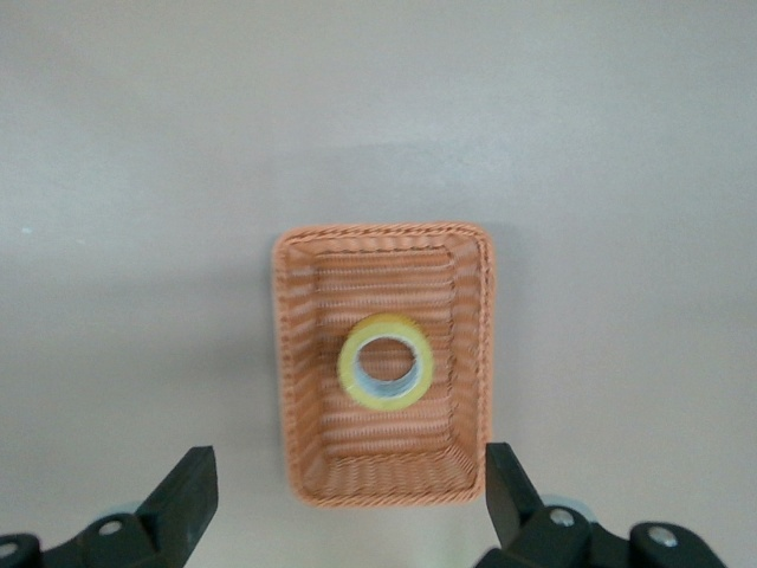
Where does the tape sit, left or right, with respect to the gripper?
right

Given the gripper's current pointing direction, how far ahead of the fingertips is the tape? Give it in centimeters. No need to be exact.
39

